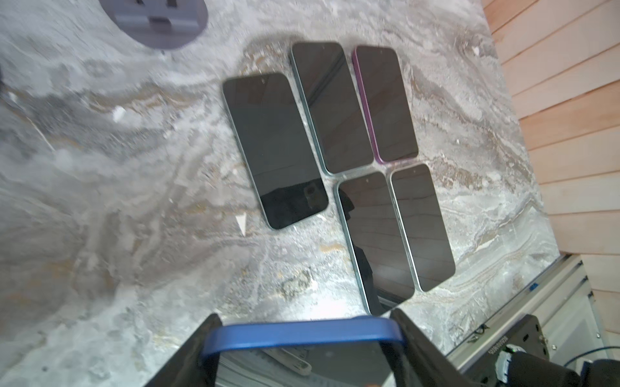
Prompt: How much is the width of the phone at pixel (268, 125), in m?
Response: Approx. 0.069 m

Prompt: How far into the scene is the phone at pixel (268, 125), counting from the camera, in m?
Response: Approx. 0.213 m

